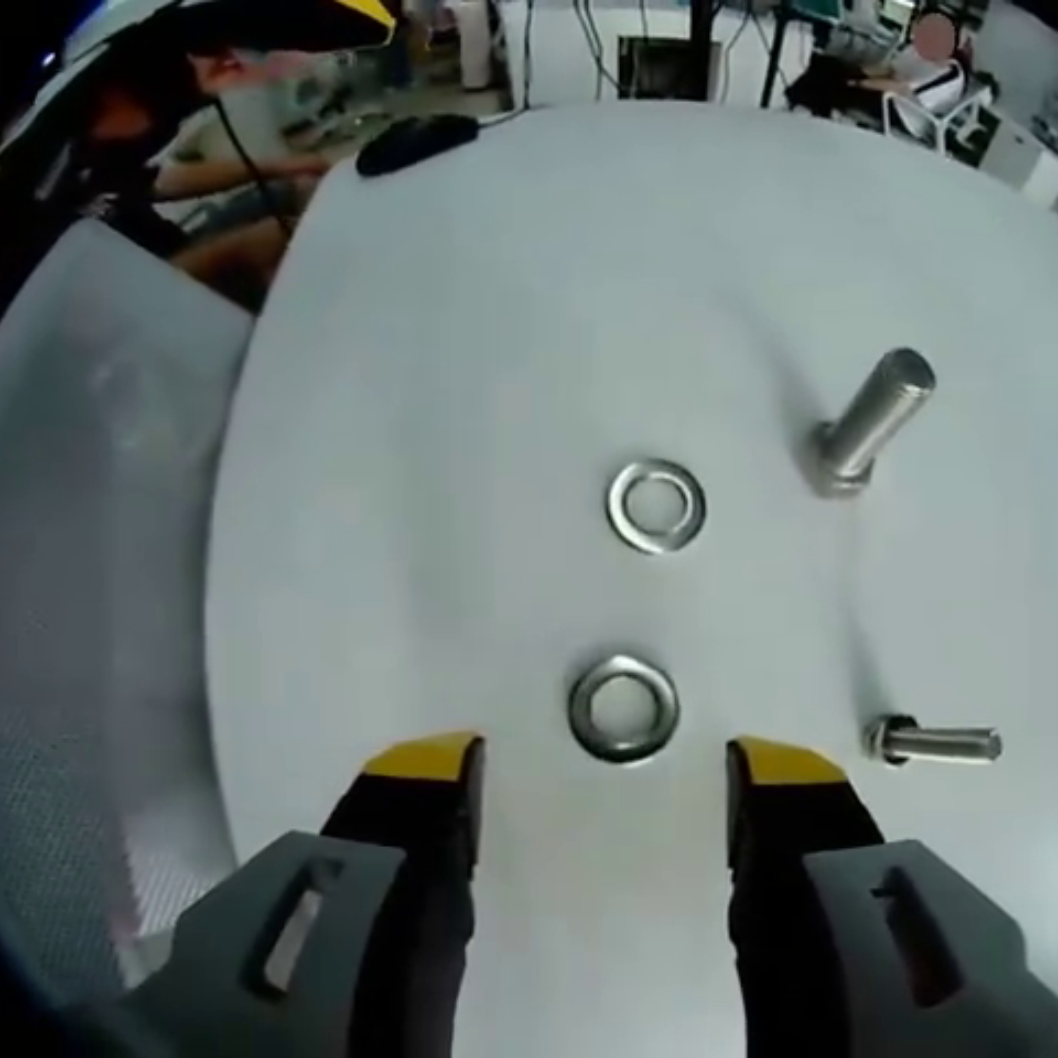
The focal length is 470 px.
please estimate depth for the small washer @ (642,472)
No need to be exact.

7 inches

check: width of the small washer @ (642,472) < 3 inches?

yes

